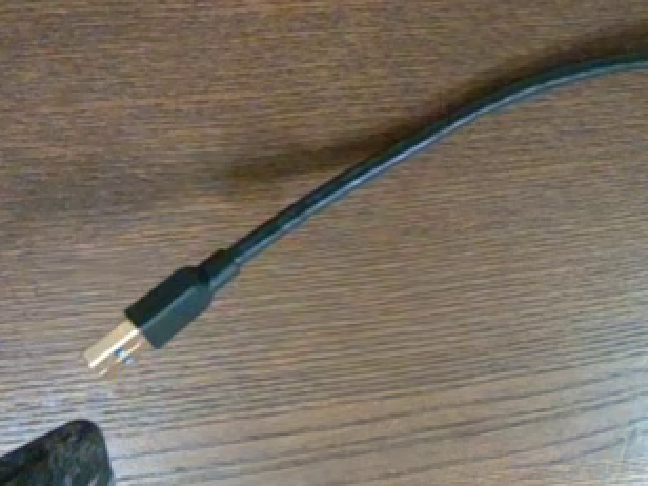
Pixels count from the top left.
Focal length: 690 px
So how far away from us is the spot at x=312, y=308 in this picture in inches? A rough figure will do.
Approximately 8 in
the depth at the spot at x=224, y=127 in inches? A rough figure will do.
Approximately 7 in
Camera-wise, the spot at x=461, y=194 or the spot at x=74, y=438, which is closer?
The spot at x=74, y=438
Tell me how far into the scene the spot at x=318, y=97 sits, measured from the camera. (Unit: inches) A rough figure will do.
Approximately 7 in
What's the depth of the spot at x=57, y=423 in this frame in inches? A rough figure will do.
Approximately 9 in
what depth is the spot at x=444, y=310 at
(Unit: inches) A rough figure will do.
Approximately 8 in
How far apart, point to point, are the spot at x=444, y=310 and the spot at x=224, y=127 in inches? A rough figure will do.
Approximately 3 in
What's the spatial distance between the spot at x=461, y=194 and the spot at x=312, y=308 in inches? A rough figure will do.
Approximately 2 in
